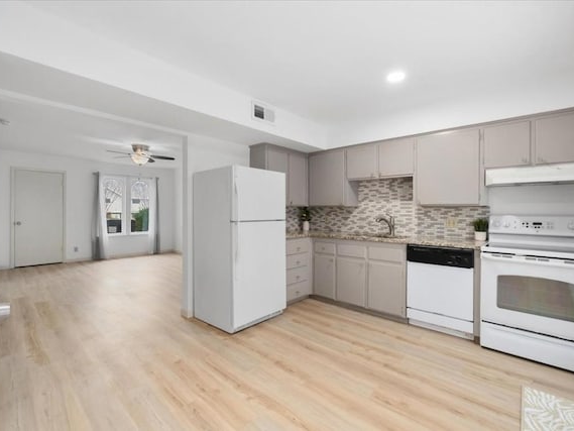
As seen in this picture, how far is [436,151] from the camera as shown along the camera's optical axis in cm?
331

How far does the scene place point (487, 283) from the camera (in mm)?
2711

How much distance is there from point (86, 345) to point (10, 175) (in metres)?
5.41

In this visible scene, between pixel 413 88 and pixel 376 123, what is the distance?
33.8 inches

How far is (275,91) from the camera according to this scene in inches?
122

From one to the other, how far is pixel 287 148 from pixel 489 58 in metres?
2.56

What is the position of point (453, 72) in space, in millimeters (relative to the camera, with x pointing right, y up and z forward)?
(1500, 1290, 2616)

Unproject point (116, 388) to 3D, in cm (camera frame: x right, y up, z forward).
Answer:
(-123, -125, 215)

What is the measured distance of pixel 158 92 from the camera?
249 centimetres

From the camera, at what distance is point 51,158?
6648 millimetres

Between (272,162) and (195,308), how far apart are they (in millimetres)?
2125

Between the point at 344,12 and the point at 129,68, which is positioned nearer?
the point at 344,12

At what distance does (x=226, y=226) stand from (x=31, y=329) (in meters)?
2.34

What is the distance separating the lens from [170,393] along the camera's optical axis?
6.88ft

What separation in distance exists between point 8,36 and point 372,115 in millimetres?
3449

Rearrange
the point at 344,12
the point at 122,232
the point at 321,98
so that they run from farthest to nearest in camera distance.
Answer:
the point at 122,232, the point at 321,98, the point at 344,12

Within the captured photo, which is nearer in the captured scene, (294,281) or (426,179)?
(426,179)

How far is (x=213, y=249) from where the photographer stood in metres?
3.28

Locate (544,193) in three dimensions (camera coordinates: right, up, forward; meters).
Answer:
(2.51, 0.22, 2.81)

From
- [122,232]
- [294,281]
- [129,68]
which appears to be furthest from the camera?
[122,232]

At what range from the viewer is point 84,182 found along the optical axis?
7105 millimetres

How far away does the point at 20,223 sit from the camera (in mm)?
6265
